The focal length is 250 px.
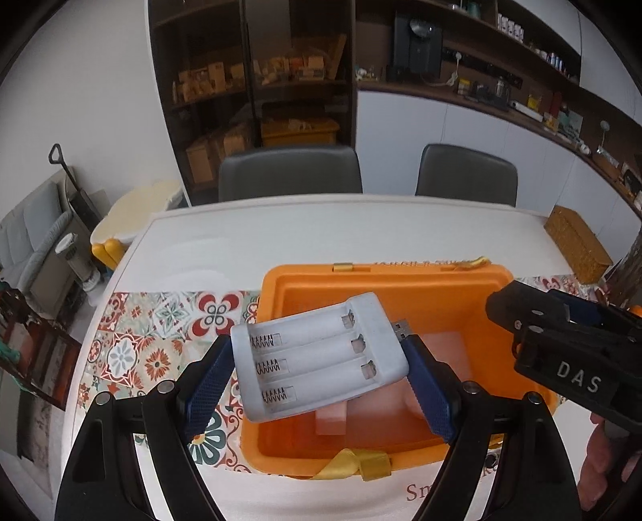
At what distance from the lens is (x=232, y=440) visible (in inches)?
9.96

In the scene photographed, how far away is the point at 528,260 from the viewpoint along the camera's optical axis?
0.452 m

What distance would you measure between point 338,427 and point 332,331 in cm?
19.3

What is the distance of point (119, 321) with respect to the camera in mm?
369

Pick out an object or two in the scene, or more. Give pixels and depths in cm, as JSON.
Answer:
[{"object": "desk", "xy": [281, 229], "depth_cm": 52.9}, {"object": "orange bin", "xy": [385, 277], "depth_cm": 24.9}]

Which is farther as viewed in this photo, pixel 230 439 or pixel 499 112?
pixel 499 112

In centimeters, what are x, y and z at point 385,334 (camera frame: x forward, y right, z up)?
(10.5, 3.0, -2.7)

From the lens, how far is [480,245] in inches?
19.16

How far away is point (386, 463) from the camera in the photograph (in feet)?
0.402

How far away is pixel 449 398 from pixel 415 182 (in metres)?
1.156

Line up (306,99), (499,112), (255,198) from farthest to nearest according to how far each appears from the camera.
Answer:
(306,99), (499,112), (255,198)

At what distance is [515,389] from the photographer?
0.190 meters

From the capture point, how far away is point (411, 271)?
0.811 ft

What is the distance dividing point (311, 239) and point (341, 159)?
0.241m

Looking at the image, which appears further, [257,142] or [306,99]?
[306,99]

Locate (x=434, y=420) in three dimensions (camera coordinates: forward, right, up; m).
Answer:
(0.066, 0.039, -0.050)

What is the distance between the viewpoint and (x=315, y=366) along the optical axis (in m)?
0.105

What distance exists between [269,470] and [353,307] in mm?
132
